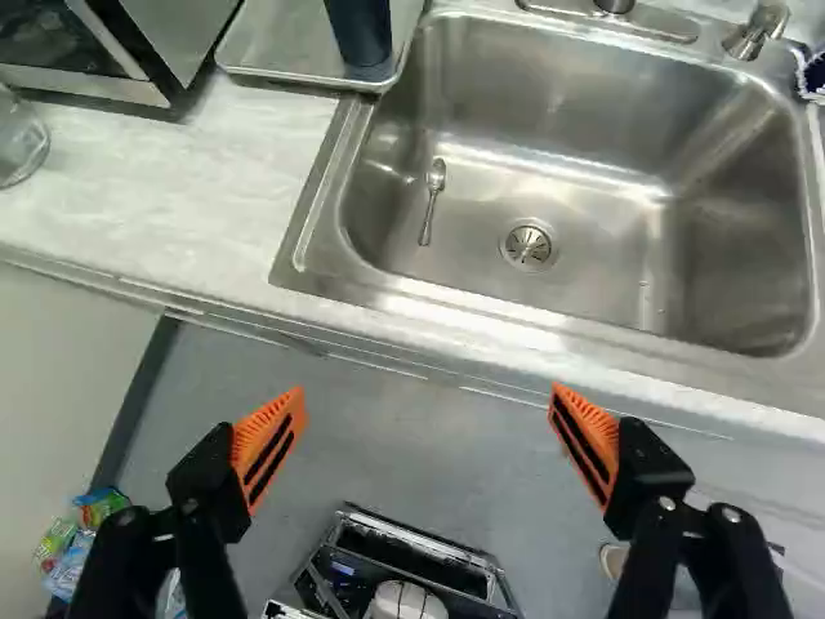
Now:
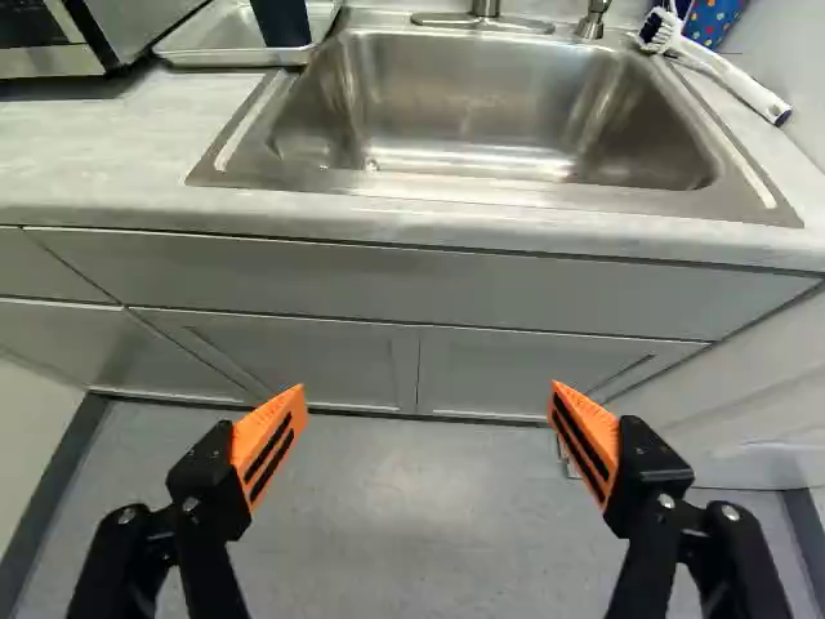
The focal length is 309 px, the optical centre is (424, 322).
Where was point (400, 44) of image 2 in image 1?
[498, 35]
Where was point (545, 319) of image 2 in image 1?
hidden
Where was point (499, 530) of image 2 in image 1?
[494, 489]
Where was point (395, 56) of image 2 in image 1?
[490, 48]
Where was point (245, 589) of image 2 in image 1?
[291, 492]
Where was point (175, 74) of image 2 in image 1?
[241, 87]
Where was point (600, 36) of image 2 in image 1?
[753, 58]
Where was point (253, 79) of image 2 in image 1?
[325, 110]
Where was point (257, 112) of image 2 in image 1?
[331, 177]
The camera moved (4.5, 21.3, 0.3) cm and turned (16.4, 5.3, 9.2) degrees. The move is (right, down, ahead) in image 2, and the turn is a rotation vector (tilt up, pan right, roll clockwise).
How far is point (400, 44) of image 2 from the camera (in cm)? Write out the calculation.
Same point in image 1: (498, 35)
Lens distortion: small
With the camera's turn undone = (498, 35) rotated by (-16.4, -5.3, -9.2) degrees = (426, 166)
Shift in y = 166 - 44 = 122 px
Pixels from centre = 166 - 322 = -156 px
Depth = (focal length * move down - pixels from centre * move ahead) / shift = (309 * 21.3 - (-156) * 0.3) / 122 = (6581.7 - (-46.8)) / 122 = 6628.5 / 122 = 54.3 cm
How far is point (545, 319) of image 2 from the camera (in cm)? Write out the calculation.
Same point in image 1: hidden, so can't triangulate
Depth by eye: about 42.5 cm
